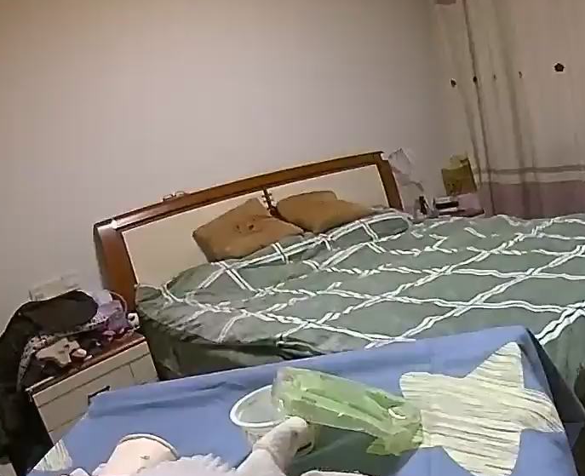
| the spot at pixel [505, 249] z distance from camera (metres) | 1.90 |
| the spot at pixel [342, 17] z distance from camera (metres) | 3.39 |
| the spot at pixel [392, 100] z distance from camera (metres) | 3.58 |
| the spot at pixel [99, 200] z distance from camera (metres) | 2.58 |
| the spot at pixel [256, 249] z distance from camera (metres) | 2.61 |
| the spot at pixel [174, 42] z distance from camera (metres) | 2.80 |
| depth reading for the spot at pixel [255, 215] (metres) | 2.84 |
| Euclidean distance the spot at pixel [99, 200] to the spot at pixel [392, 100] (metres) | 2.08 |
